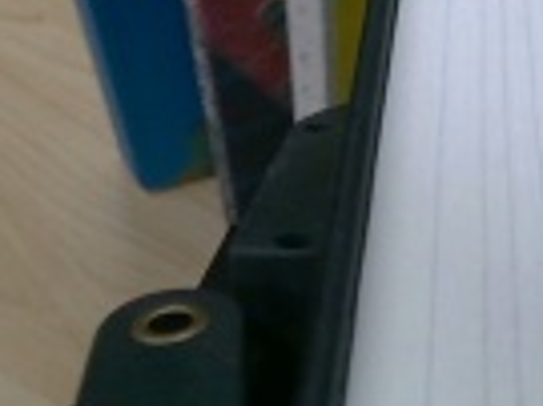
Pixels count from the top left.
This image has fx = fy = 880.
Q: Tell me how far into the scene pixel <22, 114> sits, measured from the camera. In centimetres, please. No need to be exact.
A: 39 centimetres
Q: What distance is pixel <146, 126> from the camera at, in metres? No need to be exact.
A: 0.33 metres
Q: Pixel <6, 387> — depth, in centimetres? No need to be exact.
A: 32 centimetres
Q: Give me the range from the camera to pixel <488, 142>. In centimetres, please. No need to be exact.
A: 8 centimetres
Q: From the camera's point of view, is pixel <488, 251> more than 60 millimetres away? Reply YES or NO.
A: YES
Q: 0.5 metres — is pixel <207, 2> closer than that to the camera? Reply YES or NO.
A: YES
